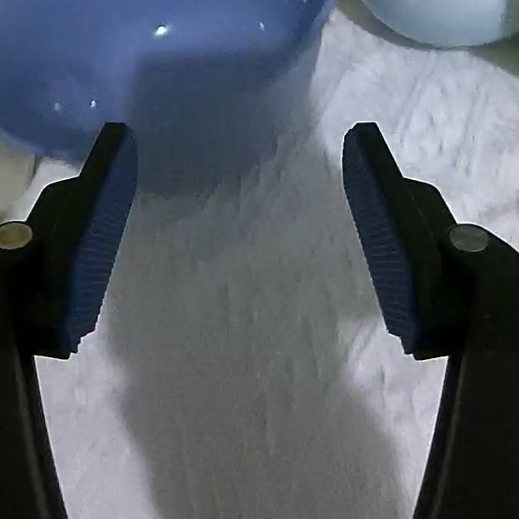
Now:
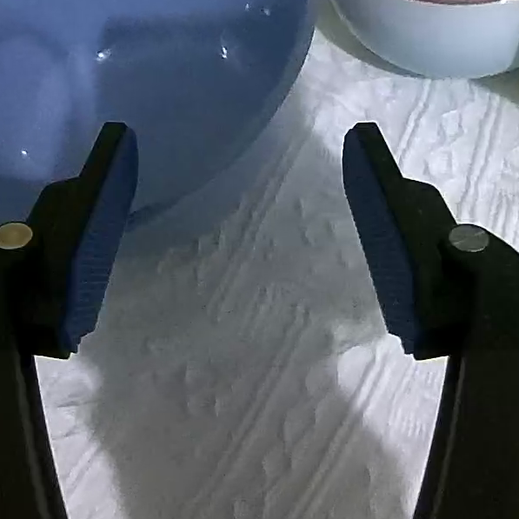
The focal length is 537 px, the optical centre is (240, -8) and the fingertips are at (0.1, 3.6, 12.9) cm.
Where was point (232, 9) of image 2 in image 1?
out of view
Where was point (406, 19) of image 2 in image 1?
out of view
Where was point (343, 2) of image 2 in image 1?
out of view
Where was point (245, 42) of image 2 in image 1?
[277, 23]
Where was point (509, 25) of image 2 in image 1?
out of view
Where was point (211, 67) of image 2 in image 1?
[246, 45]
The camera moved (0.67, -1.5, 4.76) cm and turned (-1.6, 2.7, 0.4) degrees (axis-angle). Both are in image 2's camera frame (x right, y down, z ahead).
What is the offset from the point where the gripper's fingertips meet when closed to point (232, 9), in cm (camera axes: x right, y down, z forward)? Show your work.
In image 1: out of view, so can't triangulate
Depth by eye ≈ 22.4 cm
Right of the camera = (x - centre x) * depth / focal length = (232 - 240) * 22.4 / 537 = -0.3 cm
Down from the camera = (y - centre y) * depth / focal length = (9 - (-8)) * 22.4 / 537 = 0.7 cm
From the fingertips = (right, down, depth) - fingertips = (-0.3, 0.7, 22.4) - (0.1, 3.6, 12.9) = (-0.4, -2.9, 9.5) cm
Between the fingers? no
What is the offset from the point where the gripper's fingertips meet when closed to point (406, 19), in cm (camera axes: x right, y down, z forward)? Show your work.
In image 1: out of view, so can't triangulate
Depth by eye ≈ 16.9 cm
Right of the camera ≈ 5.4 cm
Down from the camera ≈ 0.9 cm
From the fingertips = (right, down, depth) - fingertips = (5.4, 0.9, 16.9) - (0.1, 3.6, 12.9) = (5.3, -2.7, 4.0) cm
Between the fingers? no
